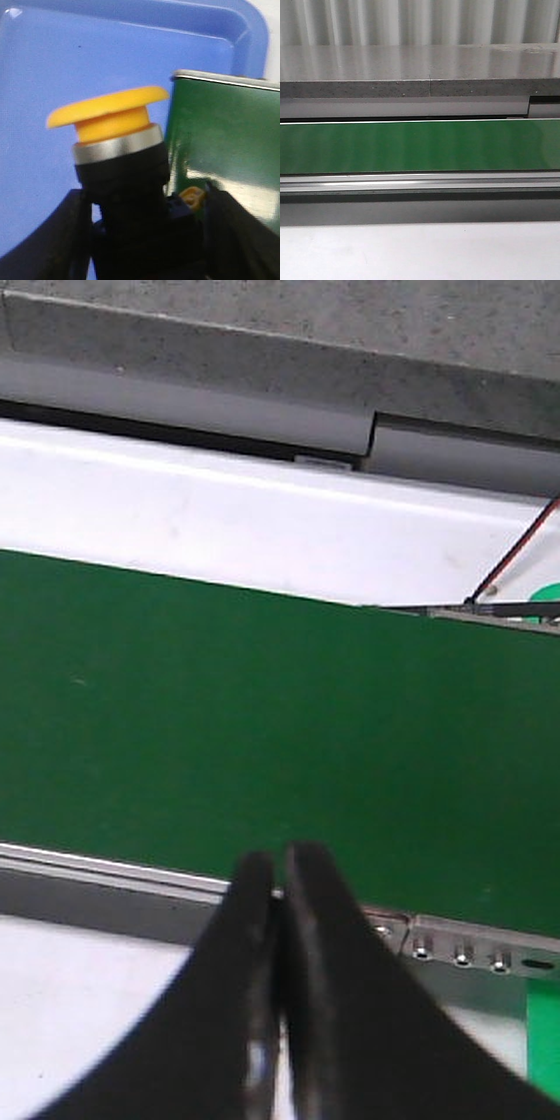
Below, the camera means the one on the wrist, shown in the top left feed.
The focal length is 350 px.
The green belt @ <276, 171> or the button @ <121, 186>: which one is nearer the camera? button
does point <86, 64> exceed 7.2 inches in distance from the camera Yep
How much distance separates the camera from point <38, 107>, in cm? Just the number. 31.6
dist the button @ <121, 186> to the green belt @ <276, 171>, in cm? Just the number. 14.0
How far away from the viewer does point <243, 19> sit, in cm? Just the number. 27.4
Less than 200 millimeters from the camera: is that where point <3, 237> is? Nope
